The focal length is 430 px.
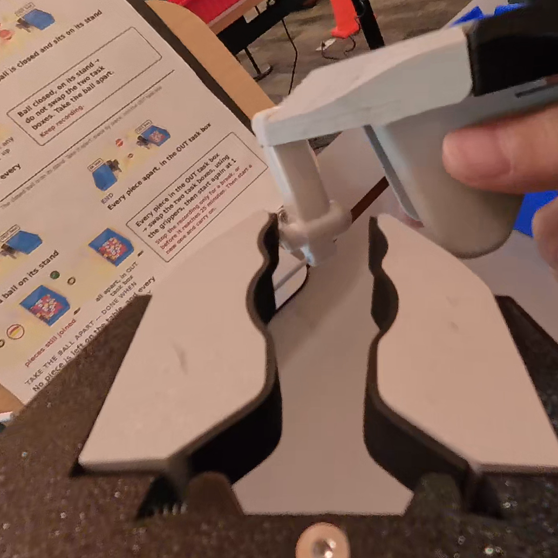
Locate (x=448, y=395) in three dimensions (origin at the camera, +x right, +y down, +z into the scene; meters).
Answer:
(0.028, 0.019, 0.070)

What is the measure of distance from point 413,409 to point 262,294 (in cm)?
4.3

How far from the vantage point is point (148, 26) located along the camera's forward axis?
386 mm

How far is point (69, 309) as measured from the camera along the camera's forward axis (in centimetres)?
36.0

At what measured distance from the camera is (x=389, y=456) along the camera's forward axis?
0.242 feet

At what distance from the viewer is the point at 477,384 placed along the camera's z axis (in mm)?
71

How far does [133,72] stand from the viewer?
38.0cm

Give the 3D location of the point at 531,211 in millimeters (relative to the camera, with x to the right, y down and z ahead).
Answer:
(192, -51, 308)

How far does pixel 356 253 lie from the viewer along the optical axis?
0.470m

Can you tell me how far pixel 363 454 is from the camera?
0.323 metres

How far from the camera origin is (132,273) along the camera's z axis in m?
0.371

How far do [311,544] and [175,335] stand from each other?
0.046 metres

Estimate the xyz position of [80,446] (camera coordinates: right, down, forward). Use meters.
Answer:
(-0.029, 0.024, 0.069)

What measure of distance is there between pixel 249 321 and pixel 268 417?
21 millimetres

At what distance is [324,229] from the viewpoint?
0.132 m
